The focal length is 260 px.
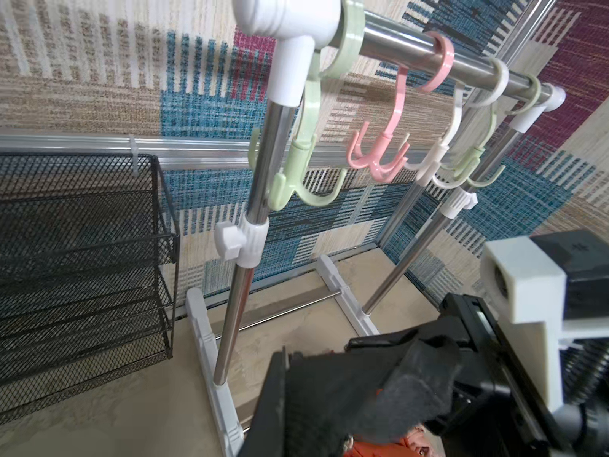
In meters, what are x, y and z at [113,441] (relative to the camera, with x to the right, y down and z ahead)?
(-0.299, 0.312, 0.392)

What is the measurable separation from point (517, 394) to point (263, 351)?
0.491 meters

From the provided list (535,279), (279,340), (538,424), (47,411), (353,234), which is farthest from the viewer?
(353,234)

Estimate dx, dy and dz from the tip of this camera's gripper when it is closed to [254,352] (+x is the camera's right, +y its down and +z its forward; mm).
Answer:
(-106, 204, 464)

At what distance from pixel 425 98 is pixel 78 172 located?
0.658 m

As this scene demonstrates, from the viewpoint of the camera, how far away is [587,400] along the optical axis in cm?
16.2

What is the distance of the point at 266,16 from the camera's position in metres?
0.121

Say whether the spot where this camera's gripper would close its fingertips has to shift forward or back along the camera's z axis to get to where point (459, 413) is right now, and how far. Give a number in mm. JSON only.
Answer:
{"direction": "forward", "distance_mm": 70}

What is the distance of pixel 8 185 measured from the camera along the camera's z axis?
0.789 ft

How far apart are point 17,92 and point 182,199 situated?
0.712ft

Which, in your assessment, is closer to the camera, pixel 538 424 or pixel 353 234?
pixel 538 424

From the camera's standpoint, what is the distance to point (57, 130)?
0.264m

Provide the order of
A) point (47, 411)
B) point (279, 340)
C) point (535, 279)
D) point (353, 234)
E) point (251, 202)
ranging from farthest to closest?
point (353, 234), point (279, 340), point (47, 411), point (251, 202), point (535, 279)

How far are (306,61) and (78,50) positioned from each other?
0.798ft

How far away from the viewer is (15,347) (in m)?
0.378

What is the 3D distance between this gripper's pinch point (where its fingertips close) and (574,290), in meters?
0.131

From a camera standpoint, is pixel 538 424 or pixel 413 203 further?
pixel 413 203

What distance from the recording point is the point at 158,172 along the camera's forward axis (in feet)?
0.989

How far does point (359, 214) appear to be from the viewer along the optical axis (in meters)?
0.815

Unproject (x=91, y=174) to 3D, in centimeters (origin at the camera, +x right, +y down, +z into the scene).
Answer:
(-23.9, -5.7, 27.2)

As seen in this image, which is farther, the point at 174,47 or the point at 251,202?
the point at 174,47

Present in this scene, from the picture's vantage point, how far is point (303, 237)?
0.710 metres

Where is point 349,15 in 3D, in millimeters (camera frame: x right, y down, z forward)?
(24, -108, 136)

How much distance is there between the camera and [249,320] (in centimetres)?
60.3

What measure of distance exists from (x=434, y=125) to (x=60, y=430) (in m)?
0.966

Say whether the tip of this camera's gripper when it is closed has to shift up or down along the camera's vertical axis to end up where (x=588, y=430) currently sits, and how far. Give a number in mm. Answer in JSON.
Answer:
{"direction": "down", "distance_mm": 58}

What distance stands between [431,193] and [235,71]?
75.0 centimetres
